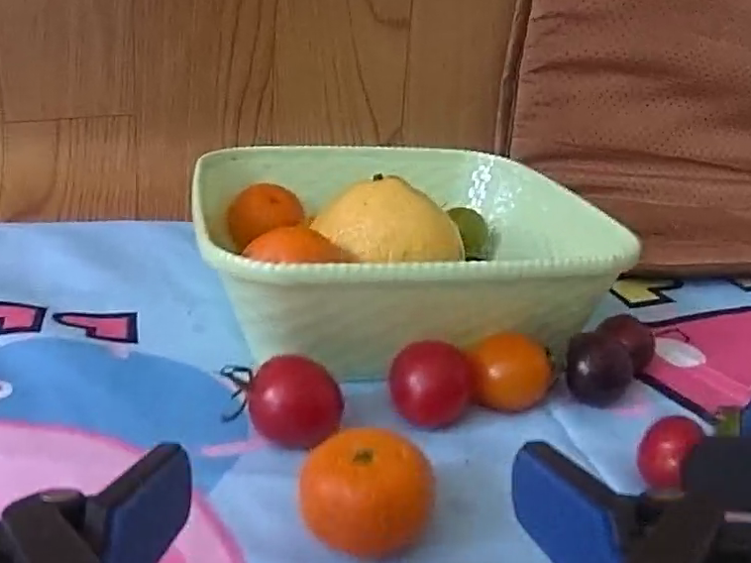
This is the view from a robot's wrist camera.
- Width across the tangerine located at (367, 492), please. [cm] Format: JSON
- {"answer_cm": 3.6}
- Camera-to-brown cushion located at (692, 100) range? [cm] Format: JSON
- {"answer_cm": 50.8}
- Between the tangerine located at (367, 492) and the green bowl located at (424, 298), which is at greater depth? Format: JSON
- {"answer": "green bowl"}
